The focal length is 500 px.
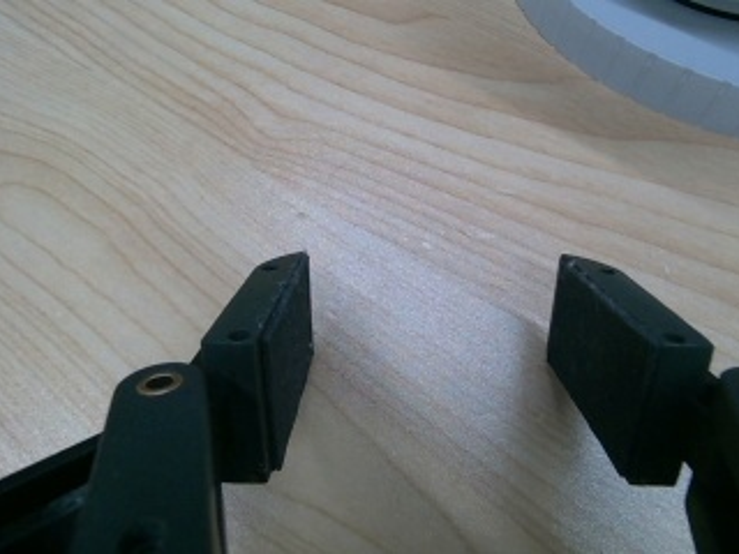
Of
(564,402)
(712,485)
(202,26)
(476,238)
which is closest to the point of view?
(712,485)

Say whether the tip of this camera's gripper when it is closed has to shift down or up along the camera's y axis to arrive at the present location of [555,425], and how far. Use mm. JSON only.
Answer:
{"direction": "down", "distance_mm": 22}

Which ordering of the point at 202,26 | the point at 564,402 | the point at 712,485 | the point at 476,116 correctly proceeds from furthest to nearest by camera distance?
1. the point at 202,26
2. the point at 476,116
3. the point at 564,402
4. the point at 712,485

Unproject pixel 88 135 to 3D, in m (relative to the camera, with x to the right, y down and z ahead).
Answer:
(-0.079, -0.040, 0.143)

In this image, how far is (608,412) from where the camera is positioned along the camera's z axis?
7.6 centimetres

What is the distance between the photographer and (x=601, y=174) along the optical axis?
0.131 meters

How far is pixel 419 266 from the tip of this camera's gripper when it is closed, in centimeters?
1.3

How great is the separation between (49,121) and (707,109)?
0.185 metres

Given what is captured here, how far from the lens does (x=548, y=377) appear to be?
0.105 m

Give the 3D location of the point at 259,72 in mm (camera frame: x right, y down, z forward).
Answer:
(-33, -62, 154)

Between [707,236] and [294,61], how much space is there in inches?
4.98

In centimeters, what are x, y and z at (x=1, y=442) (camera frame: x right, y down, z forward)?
(-7.4, 3.3, 10.3)

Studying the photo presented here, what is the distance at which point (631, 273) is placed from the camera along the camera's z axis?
0.380 feet

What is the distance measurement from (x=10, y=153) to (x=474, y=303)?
13.1 cm

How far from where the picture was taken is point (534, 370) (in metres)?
0.105

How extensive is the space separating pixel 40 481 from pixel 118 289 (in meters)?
0.062

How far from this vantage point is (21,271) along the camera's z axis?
122mm

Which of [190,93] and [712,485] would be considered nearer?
[712,485]

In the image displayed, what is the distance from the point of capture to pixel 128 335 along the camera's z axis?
0.371 feet

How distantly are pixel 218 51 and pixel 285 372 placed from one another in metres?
0.123

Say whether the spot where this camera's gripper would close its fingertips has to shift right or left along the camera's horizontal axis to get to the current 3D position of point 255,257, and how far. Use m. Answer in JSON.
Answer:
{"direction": "left", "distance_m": 0.041}

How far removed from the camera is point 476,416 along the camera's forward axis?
101 millimetres

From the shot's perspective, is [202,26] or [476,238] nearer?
[476,238]

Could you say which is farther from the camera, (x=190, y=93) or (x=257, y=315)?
(x=190, y=93)

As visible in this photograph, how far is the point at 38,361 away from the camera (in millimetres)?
111

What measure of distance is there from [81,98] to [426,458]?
141mm

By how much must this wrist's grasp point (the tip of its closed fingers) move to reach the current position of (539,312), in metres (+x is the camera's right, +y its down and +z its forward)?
(0.025, 0.000, 0.000)
